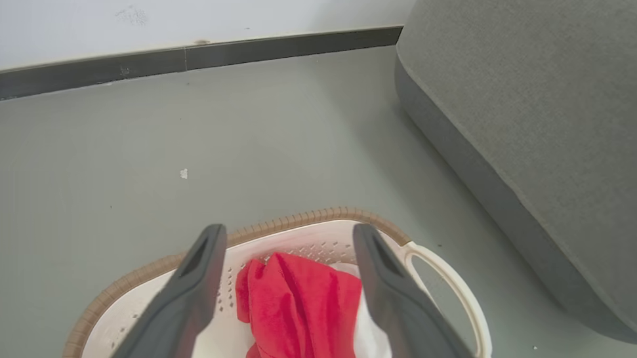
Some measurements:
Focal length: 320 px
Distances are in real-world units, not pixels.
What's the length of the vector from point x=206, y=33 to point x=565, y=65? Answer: Approximately 0.496 meters.
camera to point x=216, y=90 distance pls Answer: Roughly 0.548 meters from the viewpoint.
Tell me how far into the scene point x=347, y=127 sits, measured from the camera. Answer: 0.563 meters or so.
